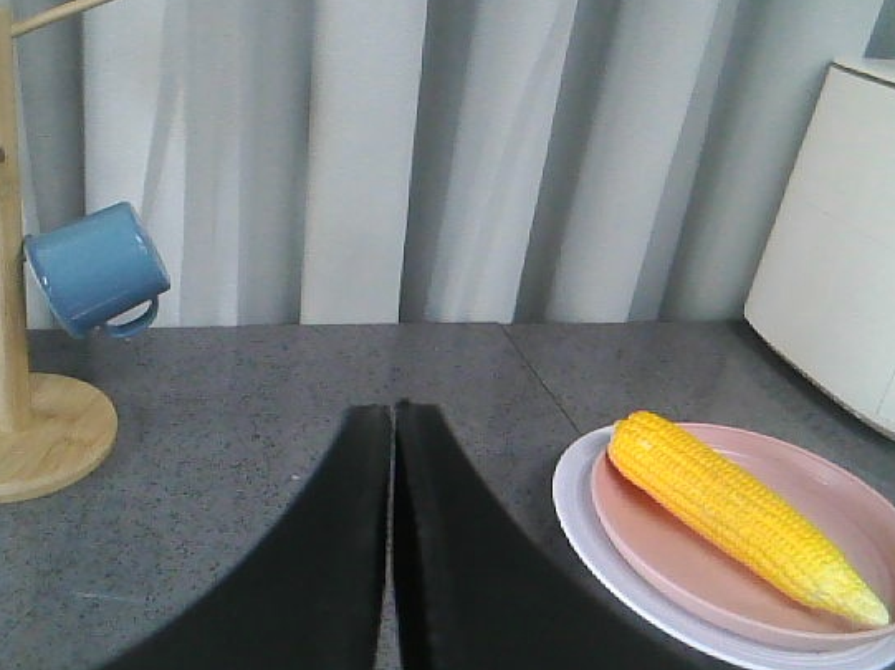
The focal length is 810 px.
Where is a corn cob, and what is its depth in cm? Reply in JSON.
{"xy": [695, 483], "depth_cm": 51.7}
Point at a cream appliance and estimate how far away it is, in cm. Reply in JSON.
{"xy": [837, 287], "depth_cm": 75.0}
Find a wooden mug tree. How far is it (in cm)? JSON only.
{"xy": [22, 434], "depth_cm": 55.1}
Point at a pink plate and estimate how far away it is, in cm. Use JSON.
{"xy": [680, 563], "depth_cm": 50.6}
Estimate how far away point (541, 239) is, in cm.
82.1
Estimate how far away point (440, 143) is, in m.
0.730
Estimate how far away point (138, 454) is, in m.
0.566
